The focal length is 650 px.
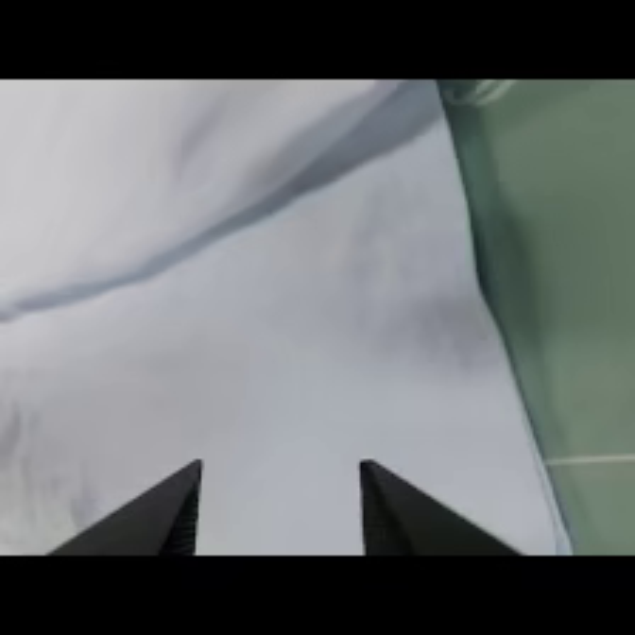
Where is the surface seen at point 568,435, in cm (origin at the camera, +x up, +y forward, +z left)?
(-2.5, 19.6, -8.8)

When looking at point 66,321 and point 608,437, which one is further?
point 66,321

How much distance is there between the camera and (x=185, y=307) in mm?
297

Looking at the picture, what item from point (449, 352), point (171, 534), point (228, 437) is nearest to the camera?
point (171, 534)

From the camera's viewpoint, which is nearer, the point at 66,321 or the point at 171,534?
the point at 171,534

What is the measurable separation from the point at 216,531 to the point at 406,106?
228 mm

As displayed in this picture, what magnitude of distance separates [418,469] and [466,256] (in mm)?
82

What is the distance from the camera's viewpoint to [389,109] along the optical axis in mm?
202

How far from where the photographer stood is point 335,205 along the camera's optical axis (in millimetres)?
226

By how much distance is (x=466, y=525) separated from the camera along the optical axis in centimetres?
14.6

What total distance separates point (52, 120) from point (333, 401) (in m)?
0.197

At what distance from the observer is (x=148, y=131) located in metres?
0.276

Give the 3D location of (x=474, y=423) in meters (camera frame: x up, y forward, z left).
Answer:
(-0.024, 0.216, -0.066)

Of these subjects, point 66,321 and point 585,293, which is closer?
point 585,293

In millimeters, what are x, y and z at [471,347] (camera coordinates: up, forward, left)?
(2, 208, -63)

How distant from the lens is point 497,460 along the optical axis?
214mm

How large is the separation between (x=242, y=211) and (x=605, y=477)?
0.157 meters

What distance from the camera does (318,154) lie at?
0.736 feet

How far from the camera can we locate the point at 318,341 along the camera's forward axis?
0.823ft

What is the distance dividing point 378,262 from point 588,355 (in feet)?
0.237

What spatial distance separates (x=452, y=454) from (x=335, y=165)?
0.352 ft

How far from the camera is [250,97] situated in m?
0.236

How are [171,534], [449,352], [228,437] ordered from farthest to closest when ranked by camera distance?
[228,437], [449,352], [171,534]
